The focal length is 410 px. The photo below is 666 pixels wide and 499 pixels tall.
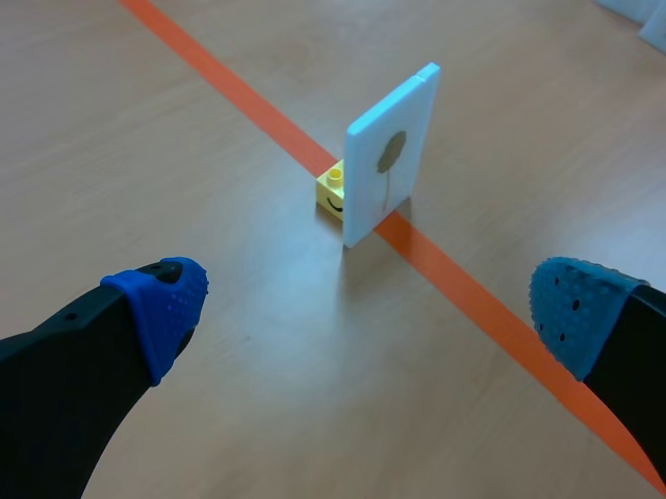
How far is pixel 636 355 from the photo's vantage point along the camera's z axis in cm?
7.9

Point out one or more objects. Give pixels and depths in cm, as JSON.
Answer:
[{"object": "card", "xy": [387, 153], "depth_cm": 18.7}, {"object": "small yellow brick", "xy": [333, 191], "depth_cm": 21.8}]

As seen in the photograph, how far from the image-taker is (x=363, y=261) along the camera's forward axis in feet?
0.706

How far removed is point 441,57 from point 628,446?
0.263m

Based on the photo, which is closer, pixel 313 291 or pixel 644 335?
pixel 644 335

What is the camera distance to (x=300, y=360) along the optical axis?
19.0cm

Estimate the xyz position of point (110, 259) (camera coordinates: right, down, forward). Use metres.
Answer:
(-0.116, 0.001, 0.209)

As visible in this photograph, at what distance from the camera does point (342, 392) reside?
0.603 feet

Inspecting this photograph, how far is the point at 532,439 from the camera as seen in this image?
0.178 m

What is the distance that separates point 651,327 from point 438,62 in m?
0.268

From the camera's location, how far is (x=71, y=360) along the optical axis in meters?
0.069

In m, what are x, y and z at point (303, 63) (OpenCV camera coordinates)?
(-0.023, -0.136, 0.286)

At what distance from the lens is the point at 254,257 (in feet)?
0.701

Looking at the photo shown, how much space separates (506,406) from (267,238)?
142 millimetres

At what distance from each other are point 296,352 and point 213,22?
10.16 inches

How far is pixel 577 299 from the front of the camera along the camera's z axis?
9.2 cm

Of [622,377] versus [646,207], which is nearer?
[622,377]

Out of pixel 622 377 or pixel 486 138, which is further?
pixel 486 138
